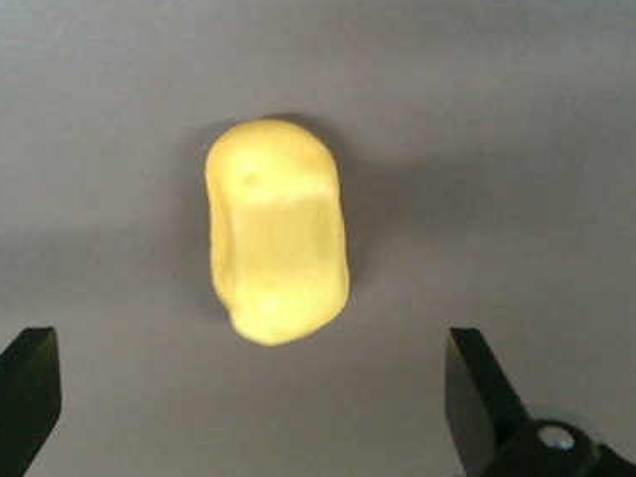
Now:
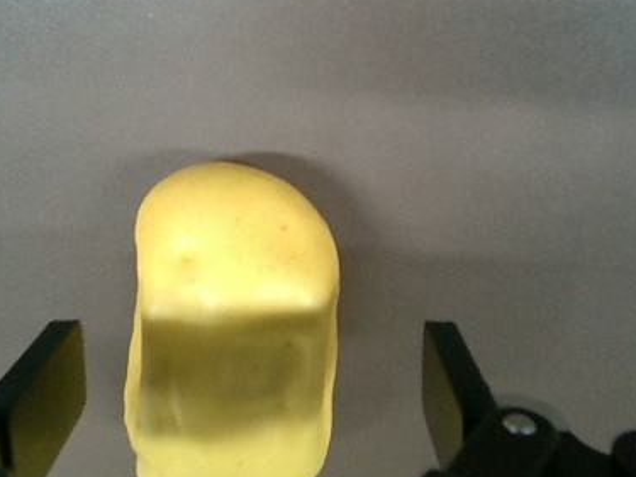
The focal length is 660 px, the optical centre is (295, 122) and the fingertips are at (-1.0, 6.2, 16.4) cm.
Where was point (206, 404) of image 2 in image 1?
[274, 267]
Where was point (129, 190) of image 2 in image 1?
[190, 154]
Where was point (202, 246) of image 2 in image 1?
[257, 172]
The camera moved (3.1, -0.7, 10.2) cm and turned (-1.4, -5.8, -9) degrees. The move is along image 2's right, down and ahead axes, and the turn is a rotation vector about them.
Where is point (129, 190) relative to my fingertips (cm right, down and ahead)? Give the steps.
In image 1: (190, 154)
Lens distortion: small
Without the rotation = (190, 154) rotated by (1.4, 5.8, 9) degrees = (255, 126)
Shift in x = 255 - 129 = 126 px
Pixels from centre = 255 - 295 = -40 px
Depth = (focal length * move right - pixels from centre * move ahead) / shift = (660 * 3.1 - (-40) * 10.2) / 126 = (2046 - (-408)) / 126 = 2454 / 126 = 19.5 cm
Right of the camera = (x - centre x) * depth / focal length = (129 - 295) * 19.5 / 660 = -4.9 cm
Down from the camera = (y - centre y) * depth / focal length = (190 - 122) * 19.5 / 660 = 2.0 cm
Offset = (right, down, depth) - fingertips = (-4.9, 2.0, 19.5) - (-1.0, 6.2, 16.4) = (-3.9, -4.2, 3.1) cm
Is that point where the fingertips would close? no
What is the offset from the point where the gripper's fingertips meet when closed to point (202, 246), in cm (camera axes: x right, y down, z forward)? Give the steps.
In image 1: (257, 172)
Lens distortion: small
Without the rotation = (257, 172) rotated by (1.4, 5.8, 9) degrees = (318, 155)
Shift in x = 318 - 202 = 116 px
Pixels from centre = 318 - 295 = 23 px
Depth = (focal length * move right - pixels from centre * move ahead) / shift = (660 * 3.1 - 23 * 10.2) / 116 = (2046 - 234.6) / 116 = 1811.4 / 116 = 15.6 cm
Right of the camera = (x - centre x) * depth / focal length = (202 - 295) * 15.6 / 660 = -2.2 cm
Down from the camera = (y - centre y) * depth / focal length = (246 - 122) * 15.6 / 660 = 2.9 cm
Offset = (right, down, depth) - fingertips = (-2.2, 2.9, 15.6) - (-1.0, 6.2, 16.4) = (-1.2, -3.3, -0.8) cm
Is that point where the fingertips would close? no
